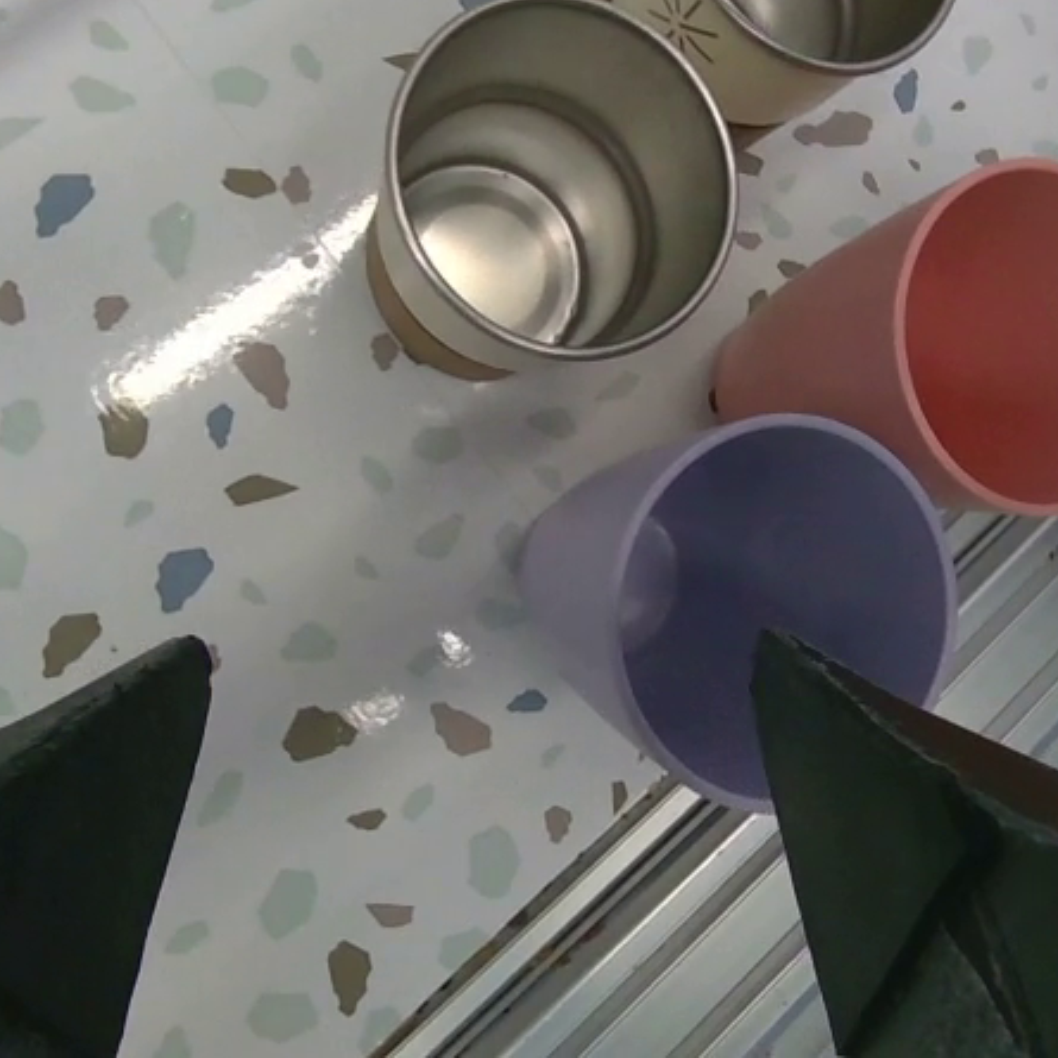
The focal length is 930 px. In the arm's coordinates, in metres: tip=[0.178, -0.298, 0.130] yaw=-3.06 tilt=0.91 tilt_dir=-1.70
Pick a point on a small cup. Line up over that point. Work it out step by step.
Small cup: at (552, 224)
Going straight down, the gripper lands at: (386, 595)
Gap right in the picture: about 0.048 m
Gap up in the picture: about 0.110 m
Picture right, in the arm's axes = (cos(yaw), sin(yaw)) = (cos(-3.06), sin(-3.06)) = (-0.997, -0.082)
Picture up, in the arm's axes = (-sin(yaw), cos(yaw)) = (0.082, -0.997)
Move = gap right * picture right + gap up * picture up = 0.048 * (-0.997, -0.082) + 0.110 * (0.082, -0.997) = (-0.039, -0.114) m
Goal = tip + move = (0.178, -0.298) + (-0.039, -0.114) = (0.139, -0.412) m
Length of the move = sqrt((-0.039)^2 + (-0.114)^2) = 0.120 m
Lined up already (within 0.02 m)? 0.120 >= 0.02, so no
